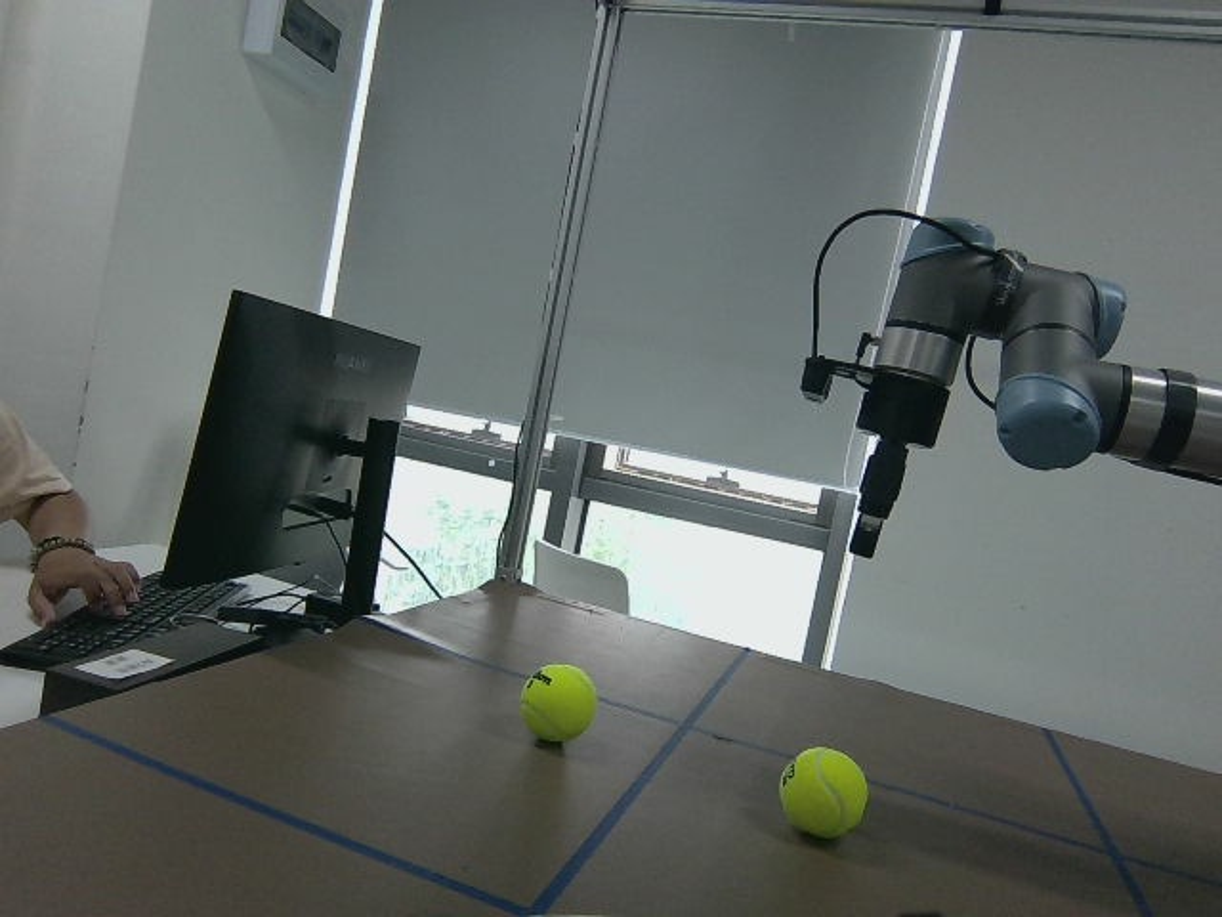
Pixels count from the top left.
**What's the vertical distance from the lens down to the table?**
29.8 centimetres

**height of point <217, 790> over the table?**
0.0 centimetres

